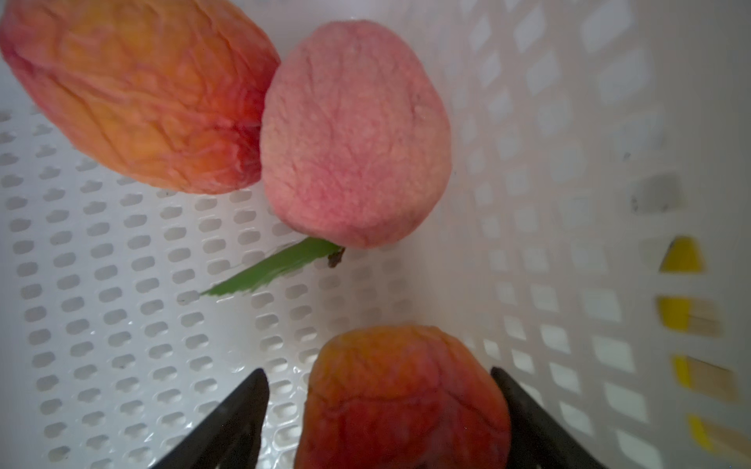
The wrinkled orange-red peach closer than 1.3 centimetres to the fingertips? (Y/N)
Answer: N.
